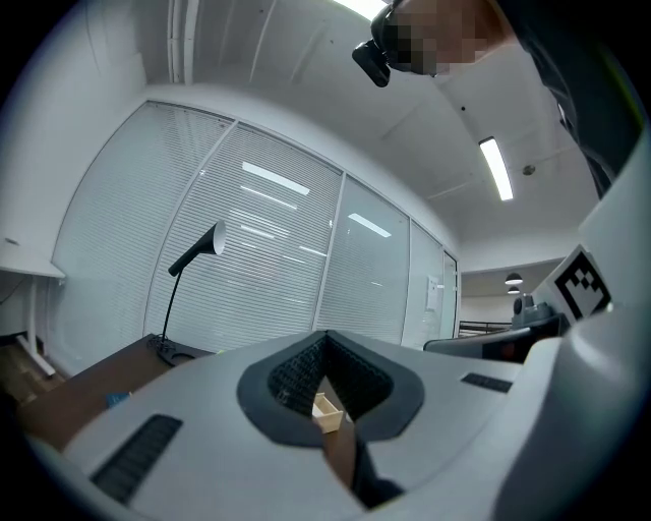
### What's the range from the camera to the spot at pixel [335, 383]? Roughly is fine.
Its depth is about 9 cm.

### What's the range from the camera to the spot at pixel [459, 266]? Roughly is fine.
Its depth is about 271 cm.

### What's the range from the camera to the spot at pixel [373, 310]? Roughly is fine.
Its depth is about 131 cm.

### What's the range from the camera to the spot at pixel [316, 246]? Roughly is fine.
Its depth is about 113 cm.

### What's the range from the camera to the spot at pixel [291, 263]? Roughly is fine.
Its depth is about 102 cm.

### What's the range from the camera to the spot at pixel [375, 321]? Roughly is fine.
Its depth is about 131 cm.

